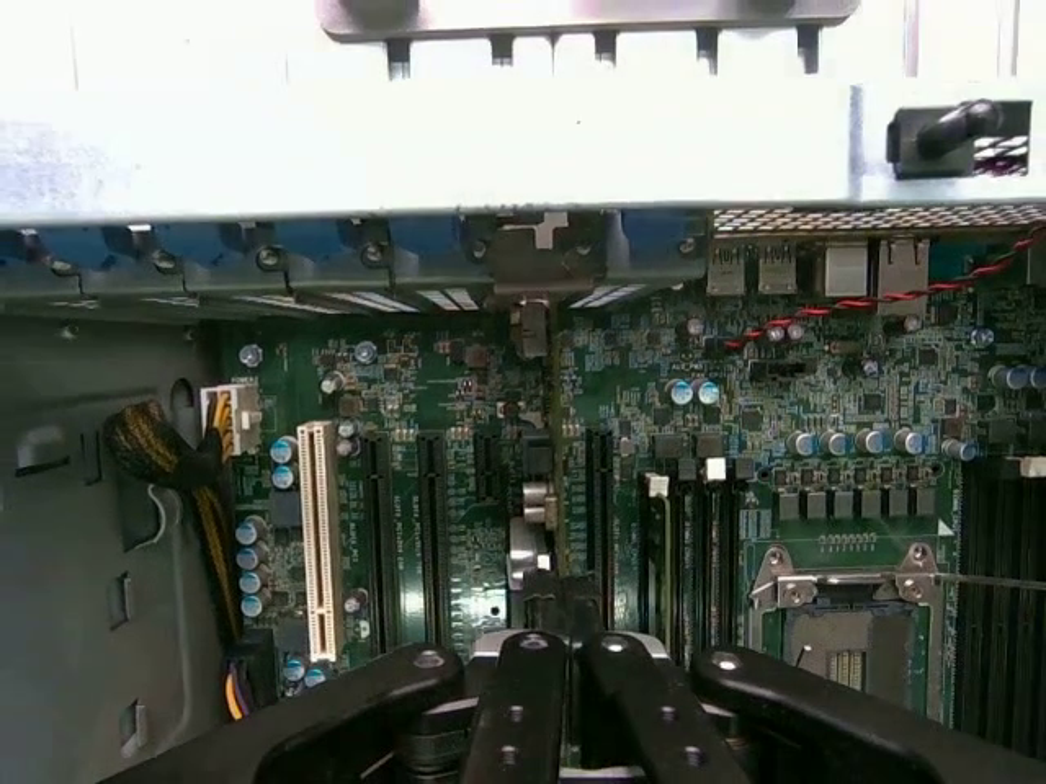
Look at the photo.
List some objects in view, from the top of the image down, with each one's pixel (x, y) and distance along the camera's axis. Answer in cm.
1. red wire: [1035, 236], 20.8 cm
2. blue silver capacitor: [680, 391], 23.1 cm
3. blue silver capacitor: [708, 392], 23.2 cm
4. white power connector: [244, 399], 22.1 cm
5. white expansion slot: [316, 440], 22.4 cm
6. black cable bundle: [141, 440], 16.8 cm
7. black memory slot: [598, 445], 23.0 cm
8. black memory slot: [430, 446], 23.5 cm
9. black memory slot: [376, 449], 23.0 cm
10. blue silver capacitor: [283, 449], 23.0 cm
11. blue silver capacitor: [283, 477], 23.1 cm
12. green circuit board: [759, 494], 24.3 cm
13. black memory slot: [724, 502], 23.8 cm
14. black memory slot: [701, 520], 24.0 cm
15. blue silver capacitor: [252, 528], 23.3 cm
16. blue silver capacitor: [249, 559], 23.3 cm
17. blue silver capacitor: [252, 606], 23.4 cm
18. blue silver capacitor: [293, 670], 23.9 cm

